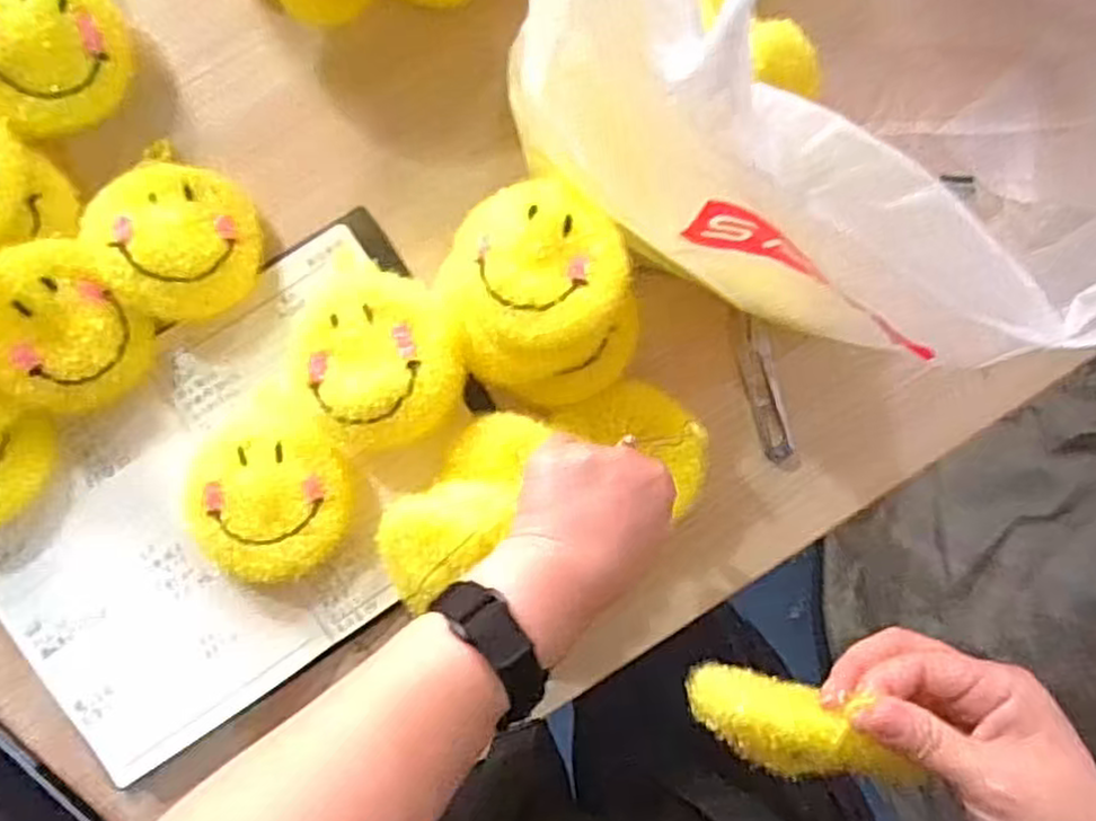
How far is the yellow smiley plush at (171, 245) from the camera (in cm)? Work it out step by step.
Edge pixels: (124, 172), (235, 305)
Actual span ≈ 11.8 cm
Apparent span = √((235 − 124)² + (305 − 172)²) = 173 px
Focal length ≈ 800 px
Distance from the camera = focal length × actual span / apparent span = 800 × 11.8 / 173 = 54.6 cm
